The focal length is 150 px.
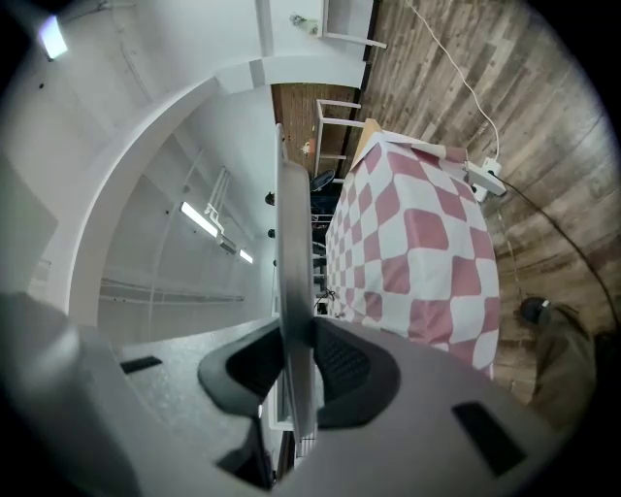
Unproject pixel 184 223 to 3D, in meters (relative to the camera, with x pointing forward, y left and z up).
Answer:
(2.614, 2.512, 0.524)

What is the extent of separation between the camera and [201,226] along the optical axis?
2.520 m

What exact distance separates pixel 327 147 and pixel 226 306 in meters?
5.477

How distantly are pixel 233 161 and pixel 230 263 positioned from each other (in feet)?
10.867

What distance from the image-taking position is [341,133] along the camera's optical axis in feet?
7.592

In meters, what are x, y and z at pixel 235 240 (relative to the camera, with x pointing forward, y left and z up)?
(3.928, 1.911, 0.229)

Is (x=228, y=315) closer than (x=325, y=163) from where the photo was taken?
No

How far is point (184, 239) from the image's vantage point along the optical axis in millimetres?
2655

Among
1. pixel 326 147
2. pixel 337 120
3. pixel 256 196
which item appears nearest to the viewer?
pixel 337 120

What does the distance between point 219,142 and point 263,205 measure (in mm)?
2317

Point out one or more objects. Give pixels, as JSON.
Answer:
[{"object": "tray", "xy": [290, 223]}]

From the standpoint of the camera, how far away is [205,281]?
3420 millimetres

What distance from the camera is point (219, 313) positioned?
13.534 ft

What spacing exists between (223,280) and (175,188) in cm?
310.2

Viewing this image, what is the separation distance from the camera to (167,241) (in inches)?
85.98

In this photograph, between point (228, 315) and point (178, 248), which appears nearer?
point (178, 248)

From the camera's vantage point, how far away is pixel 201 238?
10.597ft

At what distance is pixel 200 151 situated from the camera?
8.046 feet
